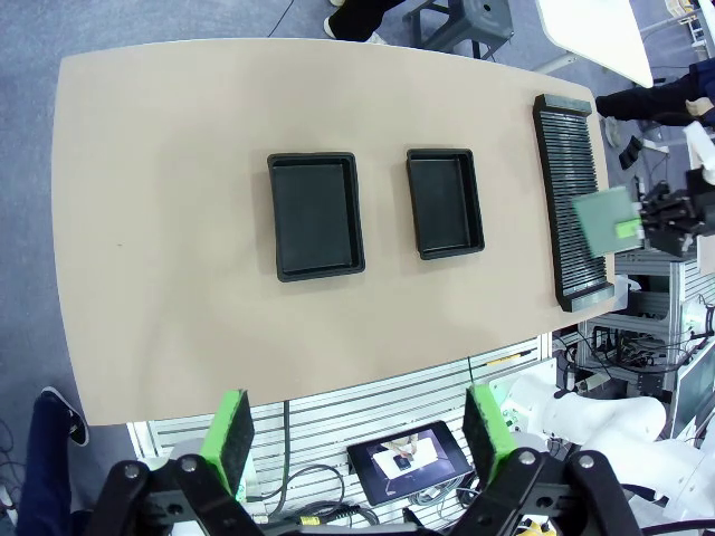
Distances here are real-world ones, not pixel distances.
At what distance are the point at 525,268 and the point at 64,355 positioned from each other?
5.016 feet

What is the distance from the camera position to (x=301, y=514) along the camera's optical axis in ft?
2.56

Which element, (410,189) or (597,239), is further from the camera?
(410,189)

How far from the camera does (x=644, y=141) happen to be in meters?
2.36

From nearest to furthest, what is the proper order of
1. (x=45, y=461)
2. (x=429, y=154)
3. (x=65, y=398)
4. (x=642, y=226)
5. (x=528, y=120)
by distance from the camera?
(x=642, y=226)
(x=429, y=154)
(x=528, y=120)
(x=45, y=461)
(x=65, y=398)

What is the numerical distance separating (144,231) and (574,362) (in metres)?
2.15

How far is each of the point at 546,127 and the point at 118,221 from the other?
84.5 cm

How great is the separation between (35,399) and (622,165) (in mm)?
3518

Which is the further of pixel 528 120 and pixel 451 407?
pixel 451 407

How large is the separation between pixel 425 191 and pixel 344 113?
0.20 meters

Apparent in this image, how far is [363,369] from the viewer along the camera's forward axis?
26.39 inches

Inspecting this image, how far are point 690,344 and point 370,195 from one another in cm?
176.1

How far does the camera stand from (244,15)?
4.417 ft

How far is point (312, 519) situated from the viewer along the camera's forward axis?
757mm

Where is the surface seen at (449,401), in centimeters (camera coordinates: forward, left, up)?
(90.4, -22.0, -30.5)

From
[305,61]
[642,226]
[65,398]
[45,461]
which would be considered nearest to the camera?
[642,226]

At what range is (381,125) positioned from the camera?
2.164 ft

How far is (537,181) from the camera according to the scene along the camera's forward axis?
2.602ft

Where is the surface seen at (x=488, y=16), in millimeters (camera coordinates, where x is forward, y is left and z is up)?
(1303, -522, 1017)

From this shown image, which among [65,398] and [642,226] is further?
[65,398]

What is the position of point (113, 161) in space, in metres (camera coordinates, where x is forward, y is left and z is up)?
(0.508, 0.364, 0.167)

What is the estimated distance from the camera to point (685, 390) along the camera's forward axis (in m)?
1.29

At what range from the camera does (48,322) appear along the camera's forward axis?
1.17 meters
